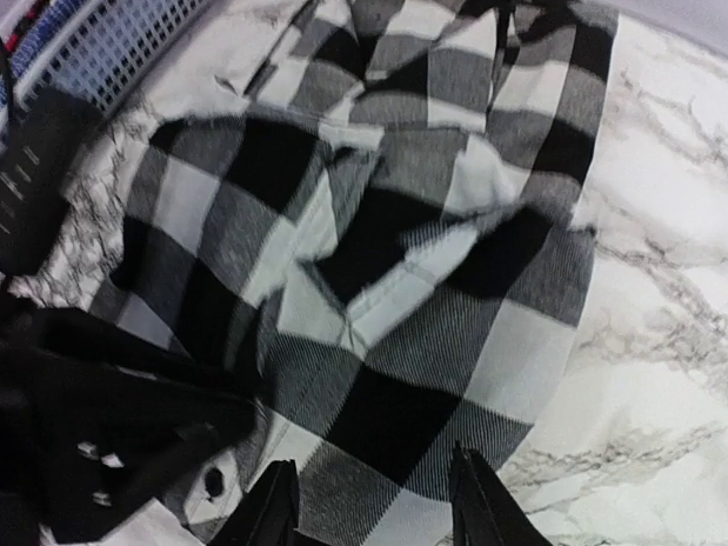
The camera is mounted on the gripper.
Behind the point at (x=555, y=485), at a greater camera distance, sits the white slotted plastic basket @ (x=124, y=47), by 9.4 cm.
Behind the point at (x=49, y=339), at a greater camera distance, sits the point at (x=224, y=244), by 6.6 cm.
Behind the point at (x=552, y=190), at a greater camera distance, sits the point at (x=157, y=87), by 10.8 cm.
